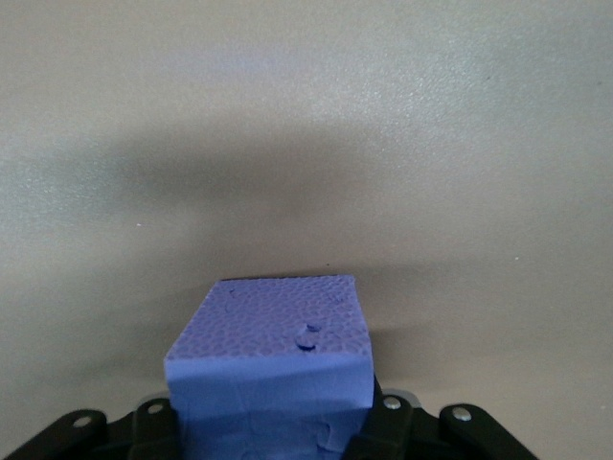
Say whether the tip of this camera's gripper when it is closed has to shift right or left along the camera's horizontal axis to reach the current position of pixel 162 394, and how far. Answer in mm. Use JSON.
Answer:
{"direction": "left", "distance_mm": 57}

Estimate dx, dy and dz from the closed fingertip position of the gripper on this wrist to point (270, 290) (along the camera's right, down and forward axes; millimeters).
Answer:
(-4, -36, -16)

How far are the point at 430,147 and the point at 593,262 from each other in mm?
86

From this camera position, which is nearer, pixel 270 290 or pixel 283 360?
pixel 283 360

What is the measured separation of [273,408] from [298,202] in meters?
0.077

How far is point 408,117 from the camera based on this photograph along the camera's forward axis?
14.1cm

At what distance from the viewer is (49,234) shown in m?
0.155

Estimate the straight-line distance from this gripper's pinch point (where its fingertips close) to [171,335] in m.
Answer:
0.052

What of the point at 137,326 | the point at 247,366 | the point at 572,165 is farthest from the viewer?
the point at 137,326

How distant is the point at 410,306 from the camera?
16.1 cm

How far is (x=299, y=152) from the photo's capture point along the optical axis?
0.476 feet

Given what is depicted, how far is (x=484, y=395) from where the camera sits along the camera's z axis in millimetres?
172

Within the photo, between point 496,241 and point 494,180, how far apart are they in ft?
0.084

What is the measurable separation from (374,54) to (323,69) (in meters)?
0.019

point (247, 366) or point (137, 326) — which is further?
point (137, 326)

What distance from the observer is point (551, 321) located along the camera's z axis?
16.2 cm

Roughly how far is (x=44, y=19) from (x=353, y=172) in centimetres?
12.7

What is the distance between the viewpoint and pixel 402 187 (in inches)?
5.82

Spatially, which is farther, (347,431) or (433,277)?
(433,277)

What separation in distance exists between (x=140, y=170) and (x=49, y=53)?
0.052 metres

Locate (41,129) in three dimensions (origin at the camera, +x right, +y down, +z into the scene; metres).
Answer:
(-0.105, -0.040, 0.144)

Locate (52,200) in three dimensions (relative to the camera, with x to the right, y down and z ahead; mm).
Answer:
(-106, -13, 151)

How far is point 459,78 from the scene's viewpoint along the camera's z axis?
0.450 ft

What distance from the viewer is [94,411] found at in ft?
0.359

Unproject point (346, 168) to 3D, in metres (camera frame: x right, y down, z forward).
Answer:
(0.015, -0.025, 0.146)

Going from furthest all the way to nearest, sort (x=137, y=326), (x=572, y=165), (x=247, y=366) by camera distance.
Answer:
(x=137, y=326) > (x=572, y=165) > (x=247, y=366)

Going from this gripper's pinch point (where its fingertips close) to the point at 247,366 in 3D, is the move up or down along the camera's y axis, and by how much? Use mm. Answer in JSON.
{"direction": "up", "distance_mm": 22}
